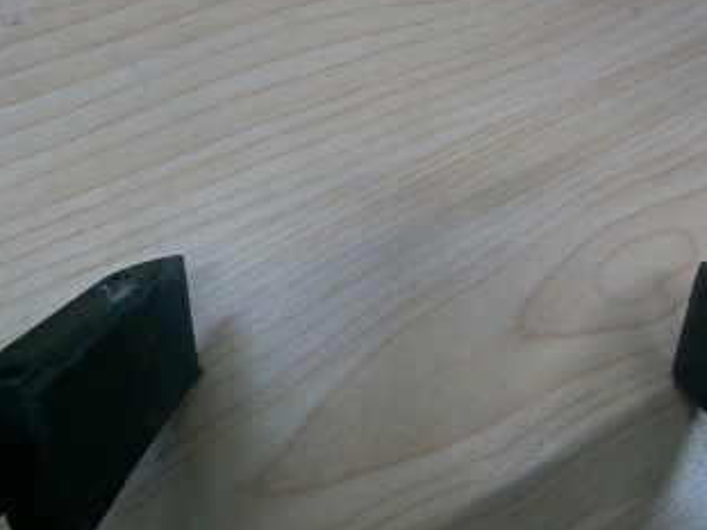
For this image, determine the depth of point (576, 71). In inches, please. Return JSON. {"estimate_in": 4.9}
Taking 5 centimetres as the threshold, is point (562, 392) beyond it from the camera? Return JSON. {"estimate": true}
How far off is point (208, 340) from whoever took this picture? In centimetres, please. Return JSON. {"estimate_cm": 10.0}
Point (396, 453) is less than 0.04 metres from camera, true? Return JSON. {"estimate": false}
